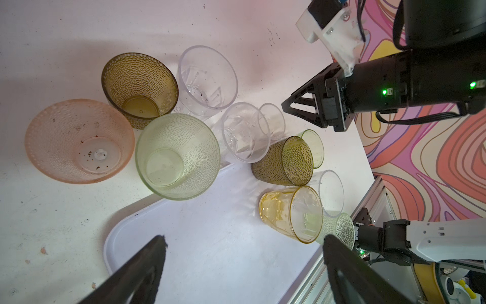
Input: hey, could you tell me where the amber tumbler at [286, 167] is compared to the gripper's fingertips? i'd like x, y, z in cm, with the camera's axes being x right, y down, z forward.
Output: (6.5, -2.5, 16.8)
